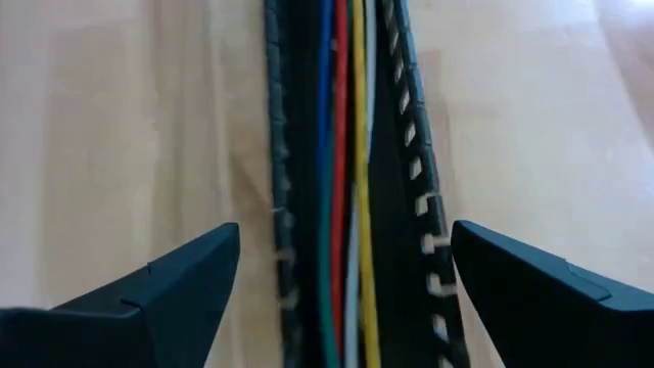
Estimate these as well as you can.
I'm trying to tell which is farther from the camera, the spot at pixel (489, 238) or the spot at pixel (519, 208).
spot at pixel (519, 208)
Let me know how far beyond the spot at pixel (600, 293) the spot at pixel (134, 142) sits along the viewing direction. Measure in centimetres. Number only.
8.3
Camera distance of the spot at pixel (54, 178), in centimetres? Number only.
14.3
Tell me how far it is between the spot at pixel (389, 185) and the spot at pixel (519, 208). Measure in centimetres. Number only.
5.2
